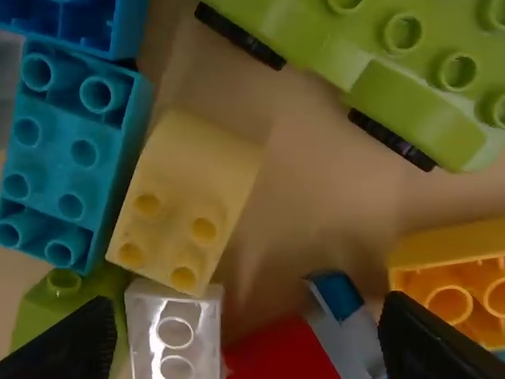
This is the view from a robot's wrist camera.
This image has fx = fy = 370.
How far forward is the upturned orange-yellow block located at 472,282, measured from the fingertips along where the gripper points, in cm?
1.5

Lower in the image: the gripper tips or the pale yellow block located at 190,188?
the gripper tips

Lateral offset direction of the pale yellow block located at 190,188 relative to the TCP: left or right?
left

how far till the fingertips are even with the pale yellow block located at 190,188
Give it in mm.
24

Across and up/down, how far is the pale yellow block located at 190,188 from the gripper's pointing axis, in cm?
1.6 to the left; 2.4 up

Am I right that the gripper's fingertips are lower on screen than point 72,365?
no

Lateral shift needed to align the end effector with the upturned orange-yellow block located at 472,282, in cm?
6.8 to the right

